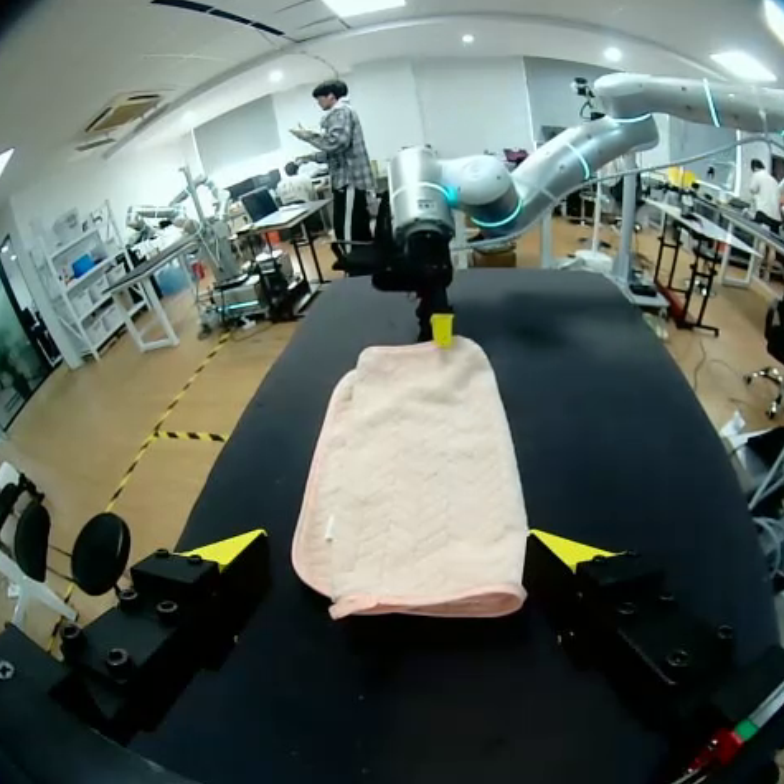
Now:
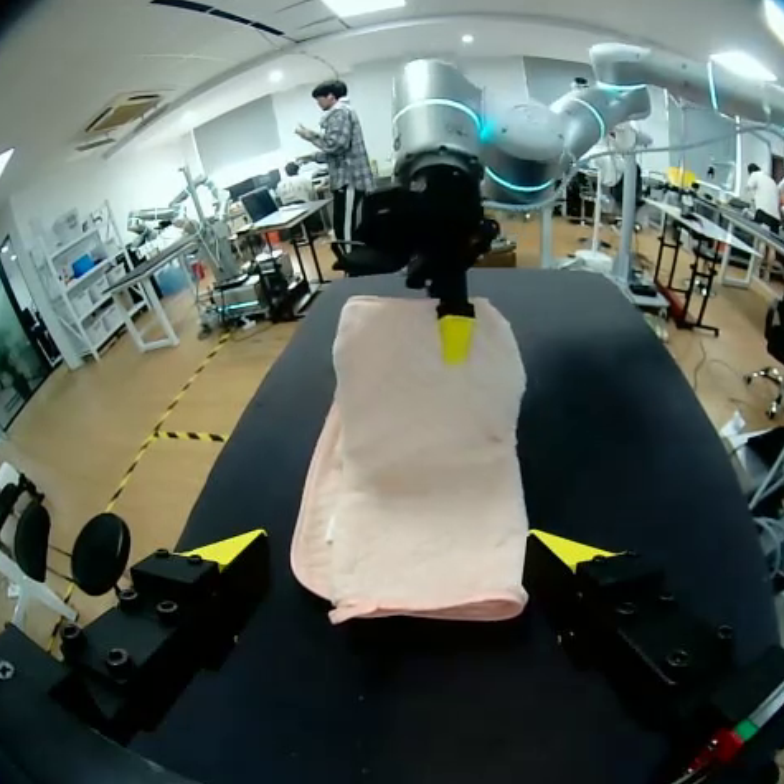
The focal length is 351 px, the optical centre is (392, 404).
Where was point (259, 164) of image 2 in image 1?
[259, 164]
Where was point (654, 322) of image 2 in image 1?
[654, 322]
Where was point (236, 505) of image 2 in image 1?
[236, 505]
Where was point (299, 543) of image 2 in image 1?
[300, 542]
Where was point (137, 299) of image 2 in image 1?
[137, 299]
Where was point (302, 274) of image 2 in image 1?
[302, 274]
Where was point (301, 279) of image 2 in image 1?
[301, 279]
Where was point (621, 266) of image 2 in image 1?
[621, 266]
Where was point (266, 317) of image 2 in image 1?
[266, 317]
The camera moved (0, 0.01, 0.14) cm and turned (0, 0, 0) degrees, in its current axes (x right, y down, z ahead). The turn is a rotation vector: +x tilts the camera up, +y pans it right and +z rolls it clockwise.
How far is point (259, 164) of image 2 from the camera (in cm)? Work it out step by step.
Same point in image 1: (259, 164)
Lens distortion: too large to triangulate
Estimated depth ≈ 375.1 cm
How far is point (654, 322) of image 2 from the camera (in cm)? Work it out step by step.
Same point in image 1: (654, 322)
Lens distortion: too large to triangulate
Estimated depth ≈ 175.7 cm
